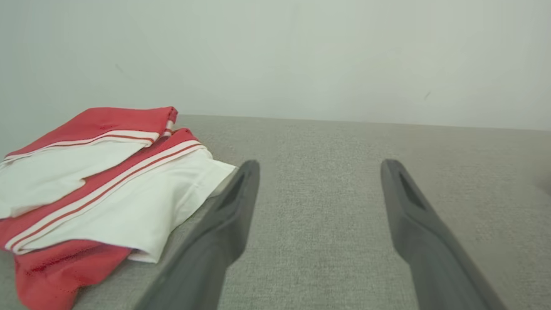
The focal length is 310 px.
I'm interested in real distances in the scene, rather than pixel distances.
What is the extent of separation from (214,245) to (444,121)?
25.33 inches

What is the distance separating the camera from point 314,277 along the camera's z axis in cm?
20.5

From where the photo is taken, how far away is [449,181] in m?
0.289

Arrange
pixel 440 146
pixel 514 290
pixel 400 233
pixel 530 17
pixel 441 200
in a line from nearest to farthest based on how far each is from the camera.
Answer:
pixel 400 233 < pixel 514 290 < pixel 441 200 < pixel 440 146 < pixel 530 17

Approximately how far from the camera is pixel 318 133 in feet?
1.290

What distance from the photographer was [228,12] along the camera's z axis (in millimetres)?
542

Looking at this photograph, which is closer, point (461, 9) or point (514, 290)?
point (514, 290)

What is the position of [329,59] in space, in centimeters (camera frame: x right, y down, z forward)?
(10.2, -17.9, 56.2)

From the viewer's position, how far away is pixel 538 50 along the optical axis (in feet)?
1.689

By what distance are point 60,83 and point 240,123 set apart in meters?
0.425

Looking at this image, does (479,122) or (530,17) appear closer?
(530,17)

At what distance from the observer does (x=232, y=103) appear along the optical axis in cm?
61.7

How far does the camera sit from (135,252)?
0.224 meters

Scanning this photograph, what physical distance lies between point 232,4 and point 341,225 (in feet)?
1.474

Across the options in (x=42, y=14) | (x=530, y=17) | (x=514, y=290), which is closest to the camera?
(x=514, y=290)

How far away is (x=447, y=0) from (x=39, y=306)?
65.0 cm

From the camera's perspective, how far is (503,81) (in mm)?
548

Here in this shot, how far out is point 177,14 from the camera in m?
0.551

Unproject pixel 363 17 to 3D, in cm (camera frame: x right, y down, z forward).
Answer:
(15.6, -24.3, 52.3)

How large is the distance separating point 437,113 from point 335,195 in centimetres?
44.0

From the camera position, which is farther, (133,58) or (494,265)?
(133,58)

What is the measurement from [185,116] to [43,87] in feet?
1.215

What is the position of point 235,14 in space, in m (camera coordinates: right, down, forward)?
(-0.067, -0.245, 0.542)
